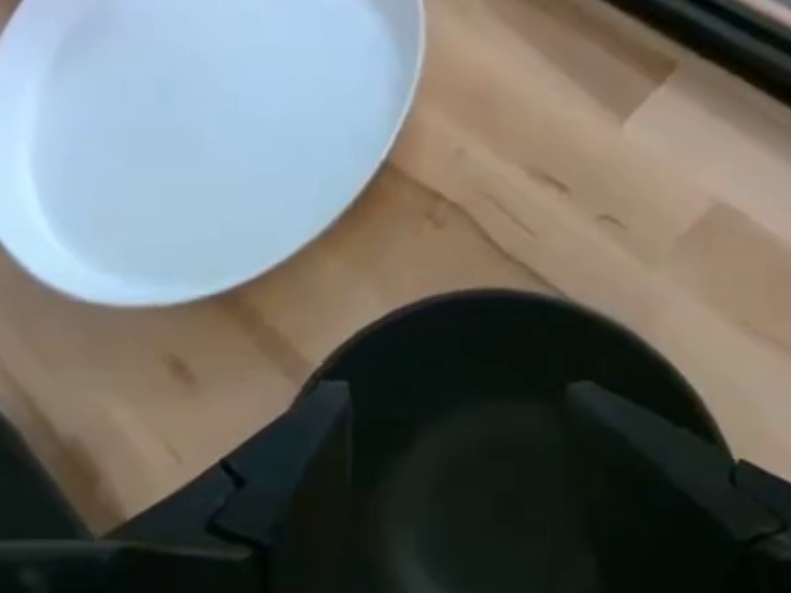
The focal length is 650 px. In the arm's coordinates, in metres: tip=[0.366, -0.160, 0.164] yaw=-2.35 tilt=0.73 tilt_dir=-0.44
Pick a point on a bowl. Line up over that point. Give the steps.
Bowl: at (505, 487)
Spot straight below the gripper: (550, 476)
Error right in the image ≈ -0.017 m
Error up in the image ≈ -0.004 m
Image right, in the arm's axes = (cos(yaw), sin(yaw)) = (cos(-2.35), sin(-2.35)) = (-0.703, -0.711)
Image up, in the arm's axes = (-sin(yaw), cos(yaw)) = (0.711, -0.703)
Move = error right * image right + error up * image up = -0.017 * (-0.703, -0.711) + (-0.004) * (0.711, -0.703) = (0.009, 0.015) m
New position = tip + move = (0.366, -0.160) + (0.009, 0.015) = (0.375, -0.145) m
Distance to move = sqrt(0.009^2 + 0.015^2) = 0.017 m
Already lined up (within 0.02 m)? 0.017 < 0.02, so yes
